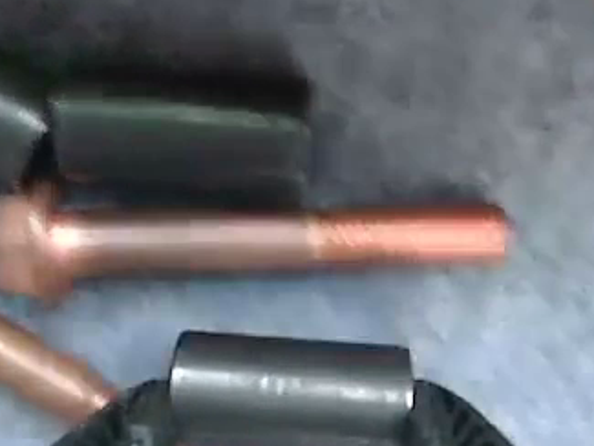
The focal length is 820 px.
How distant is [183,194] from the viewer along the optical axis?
131 mm

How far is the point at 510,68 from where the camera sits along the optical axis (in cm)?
12.8

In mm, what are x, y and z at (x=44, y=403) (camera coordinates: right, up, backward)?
(-40, -29, -132)

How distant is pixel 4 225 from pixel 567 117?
0.087 meters

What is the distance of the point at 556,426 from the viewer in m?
0.134

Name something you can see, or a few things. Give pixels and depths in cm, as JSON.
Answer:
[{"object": "bolt", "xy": [254, 240], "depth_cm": 12.0}, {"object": "sleeve", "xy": [287, 390], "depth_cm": 11.2}]

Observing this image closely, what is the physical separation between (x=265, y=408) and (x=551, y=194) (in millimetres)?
57

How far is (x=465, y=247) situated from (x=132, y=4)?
2.52 inches

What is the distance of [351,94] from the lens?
130 mm

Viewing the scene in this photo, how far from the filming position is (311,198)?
0.435 ft

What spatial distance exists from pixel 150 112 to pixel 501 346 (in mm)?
67

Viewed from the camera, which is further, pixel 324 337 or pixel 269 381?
pixel 324 337

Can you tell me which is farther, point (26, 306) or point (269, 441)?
point (26, 306)

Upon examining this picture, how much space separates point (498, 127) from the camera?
129mm

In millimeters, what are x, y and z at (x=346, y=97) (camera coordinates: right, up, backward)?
(8, 20, -131)

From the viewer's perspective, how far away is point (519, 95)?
129mm

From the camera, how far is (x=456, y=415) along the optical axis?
111 mm
